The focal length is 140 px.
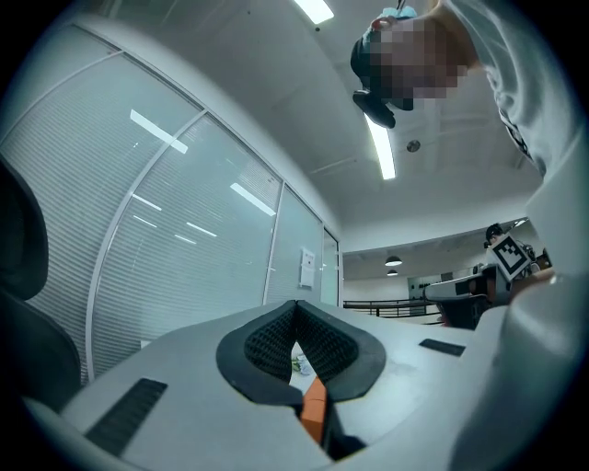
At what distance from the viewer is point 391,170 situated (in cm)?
189.1

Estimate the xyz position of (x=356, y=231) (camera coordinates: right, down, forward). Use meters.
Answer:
(1.621, -0.089, 3.539)

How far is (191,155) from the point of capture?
78.7 cm

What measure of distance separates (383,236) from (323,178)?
2078mm

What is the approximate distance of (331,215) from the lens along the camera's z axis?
3218mm

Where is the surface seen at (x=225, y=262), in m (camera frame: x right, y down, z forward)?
(-0.503, 0.202, 0.927)

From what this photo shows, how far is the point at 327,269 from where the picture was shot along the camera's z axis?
254.4 centimetres

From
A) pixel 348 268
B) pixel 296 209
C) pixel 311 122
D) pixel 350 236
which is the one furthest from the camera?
pixel 348 268

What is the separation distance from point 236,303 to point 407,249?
8861mm

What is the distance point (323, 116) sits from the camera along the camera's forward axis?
196.8cm

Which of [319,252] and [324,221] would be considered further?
[324,221]

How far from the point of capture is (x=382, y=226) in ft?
10.497

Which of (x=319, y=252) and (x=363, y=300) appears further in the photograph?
(x=363, y=300)

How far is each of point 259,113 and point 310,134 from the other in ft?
3.698

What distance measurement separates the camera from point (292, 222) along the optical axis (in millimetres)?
1750

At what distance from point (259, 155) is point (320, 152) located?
1810 mm

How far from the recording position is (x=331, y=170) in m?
3.100

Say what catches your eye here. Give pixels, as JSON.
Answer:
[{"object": "orange container", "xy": [313, 410]}]
